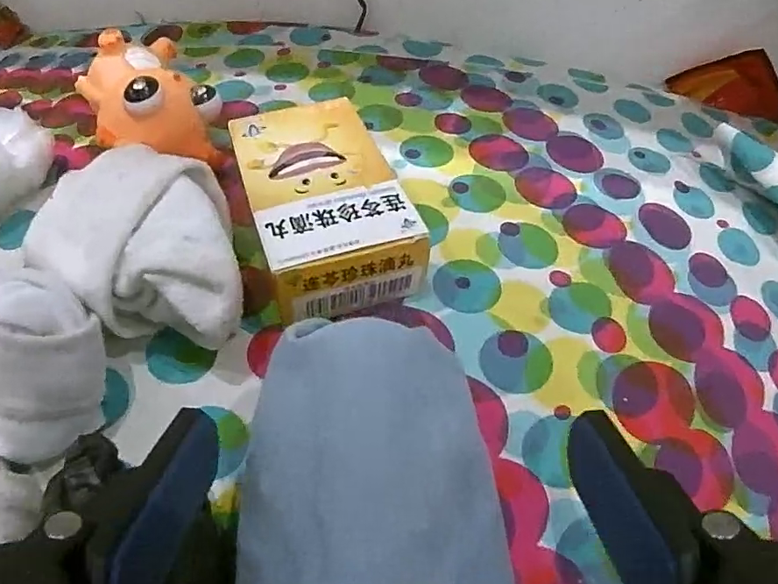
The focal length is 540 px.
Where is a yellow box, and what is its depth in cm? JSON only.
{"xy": [333, 208], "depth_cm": 17.1}
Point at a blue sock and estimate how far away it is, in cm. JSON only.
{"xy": [371, 502], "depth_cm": 10.5}
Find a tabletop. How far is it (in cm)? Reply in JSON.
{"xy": [620, 274], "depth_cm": 20.0}
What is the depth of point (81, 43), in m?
0.32
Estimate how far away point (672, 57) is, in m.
0.30
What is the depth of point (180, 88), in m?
0.20
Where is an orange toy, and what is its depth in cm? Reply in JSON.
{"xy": [143, 98], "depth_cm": 18.8}
